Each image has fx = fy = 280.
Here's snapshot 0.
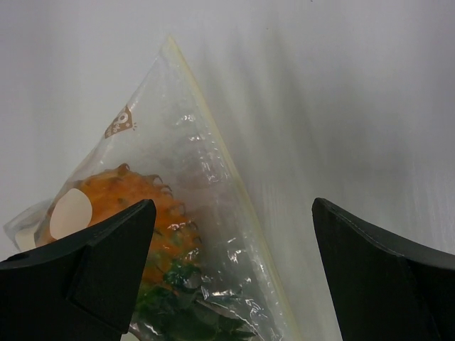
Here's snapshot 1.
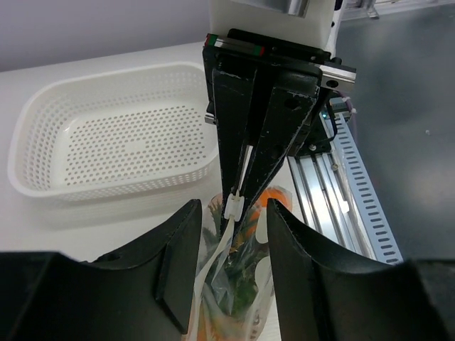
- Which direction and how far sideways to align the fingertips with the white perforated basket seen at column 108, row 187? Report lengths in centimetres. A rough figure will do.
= left: 19
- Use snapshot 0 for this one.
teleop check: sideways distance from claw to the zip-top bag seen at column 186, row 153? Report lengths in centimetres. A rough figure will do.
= left: 4
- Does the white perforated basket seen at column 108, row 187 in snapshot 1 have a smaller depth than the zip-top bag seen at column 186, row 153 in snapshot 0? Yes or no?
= No
